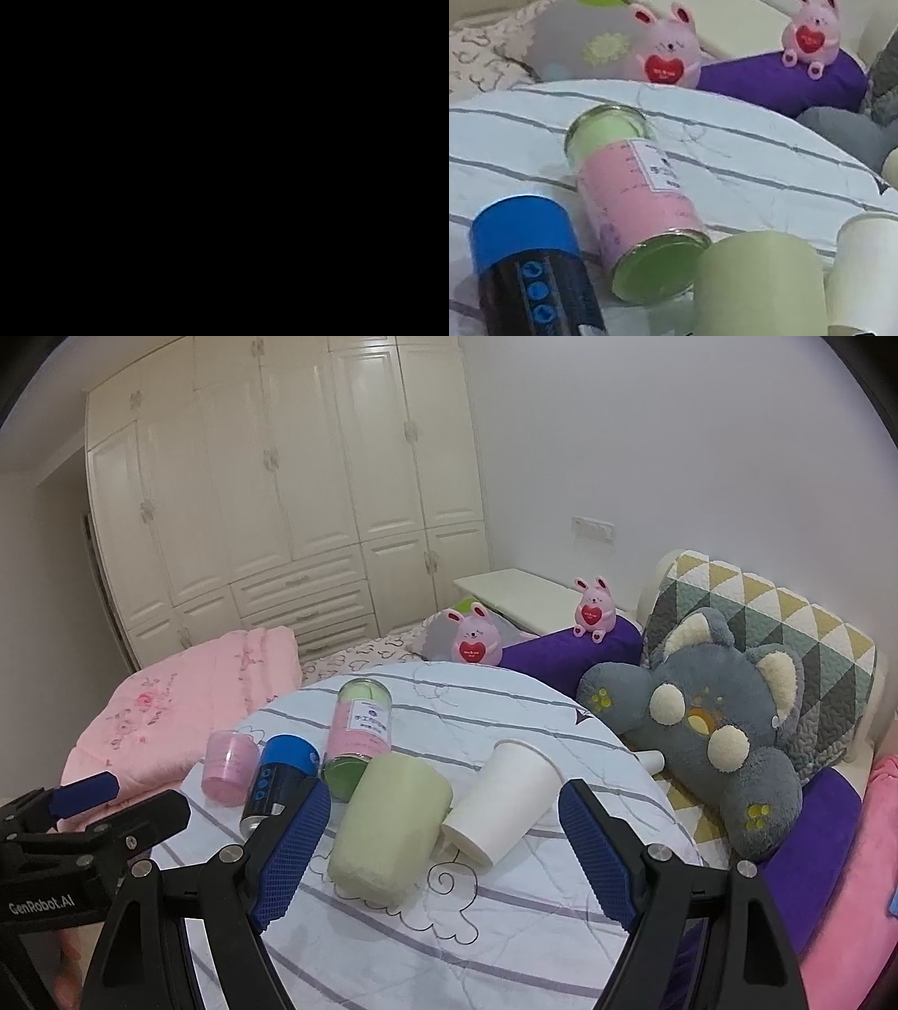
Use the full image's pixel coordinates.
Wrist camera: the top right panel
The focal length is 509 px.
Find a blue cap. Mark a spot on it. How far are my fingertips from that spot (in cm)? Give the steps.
Where the fingertips would meet: pixel (621, 324), depth ≈ 13.1 cm
Blue cap: pixel (525, 230), depth ≈ 27.4 cm
Forward = object depth - fingertip depth = 27.4 - 13.1 = 14.3 cm
Right of the fingertips ≈ -5.2 cm
Down from the fingertips ≈ -1.4 cm
Distance = sqrt(forward^2 + right^2 + down^2) = sqrt(14.3^2 + (-5.2)^2 + (-1.4)^2) = 15.3 cm
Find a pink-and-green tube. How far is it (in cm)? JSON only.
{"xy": [638, 207], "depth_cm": 29.7}
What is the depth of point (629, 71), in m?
0.760
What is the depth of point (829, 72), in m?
0.916
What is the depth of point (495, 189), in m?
0.381
